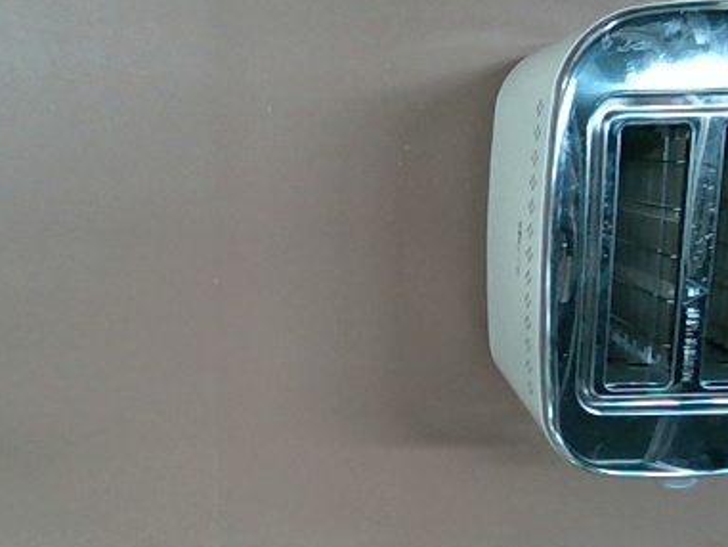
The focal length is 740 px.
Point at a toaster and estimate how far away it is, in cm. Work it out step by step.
Pixel: (673, 157)
Edges: (653, 474), (682, 3)
Size in the image = sqrt((682 - 653)^2 + (474 - 3)^2) = 472 px
Real size: about 24.5 cm
Depth = focal length * real size / size in the image = 740 * 24.5 / 472 = 38.4 cm
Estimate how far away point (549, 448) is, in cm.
59.9
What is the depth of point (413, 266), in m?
0.566
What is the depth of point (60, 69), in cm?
53.5
